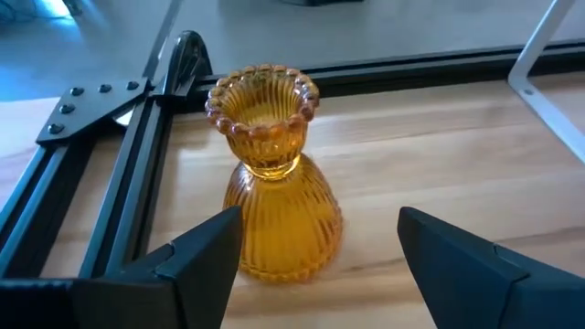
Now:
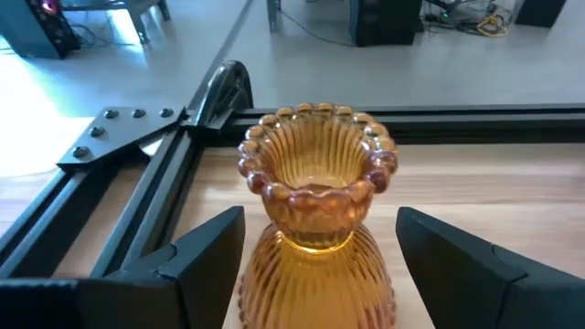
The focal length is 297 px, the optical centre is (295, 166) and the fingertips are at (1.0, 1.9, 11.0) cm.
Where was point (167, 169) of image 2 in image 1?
[144, 136]
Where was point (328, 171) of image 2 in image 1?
[274, 116]
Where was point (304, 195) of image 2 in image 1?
[258, 128]
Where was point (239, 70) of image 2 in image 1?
[195, 40]
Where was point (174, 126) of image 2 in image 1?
[142, 97]
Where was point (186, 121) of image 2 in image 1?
[152, 91]
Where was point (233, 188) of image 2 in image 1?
[205, 147]
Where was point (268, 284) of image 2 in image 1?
[242, 212]
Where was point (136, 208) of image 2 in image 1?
[122, 173]
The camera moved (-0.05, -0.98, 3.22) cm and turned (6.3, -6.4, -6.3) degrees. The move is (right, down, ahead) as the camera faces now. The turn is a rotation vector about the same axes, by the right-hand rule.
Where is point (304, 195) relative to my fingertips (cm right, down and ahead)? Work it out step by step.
Match in image 1: (258, 128)
Lens distortion: small
Corrected for the turn = (258, 128) rotated by (-6.3, 6.4, 6.3) degrees = (294, 159)
Disparity in y = 159 - 195 = -36 px
Pixels from centre = 159 - 166 = -7 px
Depth = (focal length · move down - pixels from centre · move ahead) / disparity = (297 · (-0.98) - (-7) · 3.22) / (-36) = (-291.06 - (-22.54)) / (-36) = -268.52 / (-36) = 7.5 cm
Right of the camera = (x - centre x) · depth / focal length = (304 - 295) · 7.5 / 297 = 0.2 cm
Down from the camera = (y - centre y) · depth / focal length = (195 - 166) · 7.5 / 297 = 0.7 cm
Offset = (right, down, depth) - fingertips = (0.2, 0.7, 7.5) - (1.0, 1.9, 11.0) = (-0.8, -1.2, -3.5) cm
Would the fingertips close on that exact spot? no
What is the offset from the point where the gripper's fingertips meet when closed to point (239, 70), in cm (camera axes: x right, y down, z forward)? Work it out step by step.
Match in image 1: (195, 40)
Lens distortion: small
Corrected for the turn = (195, 40) rotated by (-6.3, 6.4, 6.3) degrees = (245, 72)
Disparity in x = 245 - 239 = 6 px, too small to triangulate
Depth ≈ 23.0 cm
Right of the camera = (x - centre x) · depth / focal length = (239 - 295) · 23.0 / 297 = -4.3 cm
Down from the camera = (y - centre y) · depth / focal length = (70 - 166) · 23.0 / 297 = -7.4 cm
Offset = (right, down, depth) - fingertips = (-4.3, -7.4, 23.0) - (1.0, 1.9, 11.0) = (-5.3, -9.3, 12.0) cm
Would the fingertips close on that exact spot? no
